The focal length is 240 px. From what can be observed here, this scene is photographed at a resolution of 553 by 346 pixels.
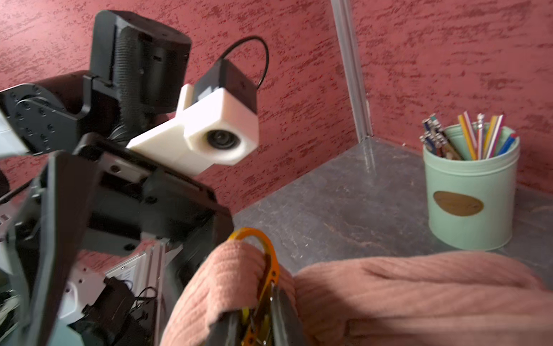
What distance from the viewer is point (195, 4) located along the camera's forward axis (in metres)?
0.547

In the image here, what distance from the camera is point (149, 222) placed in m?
0.164

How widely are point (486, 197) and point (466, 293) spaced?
13.32 inches

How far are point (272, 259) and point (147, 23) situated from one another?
18.8 cm

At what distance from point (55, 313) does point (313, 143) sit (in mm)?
755

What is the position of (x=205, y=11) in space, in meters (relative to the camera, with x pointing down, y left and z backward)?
(-0.365, 0.174, -0.560)

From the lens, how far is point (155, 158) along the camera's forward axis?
157 mm

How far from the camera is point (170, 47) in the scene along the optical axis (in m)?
0.171

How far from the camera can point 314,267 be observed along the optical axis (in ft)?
0.392

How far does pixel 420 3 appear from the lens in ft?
1.647

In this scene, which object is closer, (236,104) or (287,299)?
(287,299)

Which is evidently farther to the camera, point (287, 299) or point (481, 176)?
point (481, 176)

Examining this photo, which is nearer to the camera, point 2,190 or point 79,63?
point 2,190

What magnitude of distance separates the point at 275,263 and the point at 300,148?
70.2 centimetres

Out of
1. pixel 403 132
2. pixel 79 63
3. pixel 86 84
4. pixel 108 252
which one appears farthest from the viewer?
pixel 403 132

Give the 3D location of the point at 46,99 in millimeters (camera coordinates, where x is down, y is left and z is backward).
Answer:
(-55, 185, -174)

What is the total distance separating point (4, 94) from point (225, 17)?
515mm

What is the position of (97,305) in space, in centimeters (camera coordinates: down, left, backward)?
(20.4, 29.5, -37.0)

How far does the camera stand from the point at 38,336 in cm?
7.9

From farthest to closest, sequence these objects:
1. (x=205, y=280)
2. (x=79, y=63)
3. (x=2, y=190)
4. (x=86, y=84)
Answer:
(x=79, y=63)
(x=2, y=190)
(x=86, y=84)
(x=205, y=280)

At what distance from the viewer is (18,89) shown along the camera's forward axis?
0.557 feet

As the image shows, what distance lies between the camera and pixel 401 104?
66.8 cm

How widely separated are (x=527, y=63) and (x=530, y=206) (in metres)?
0.213
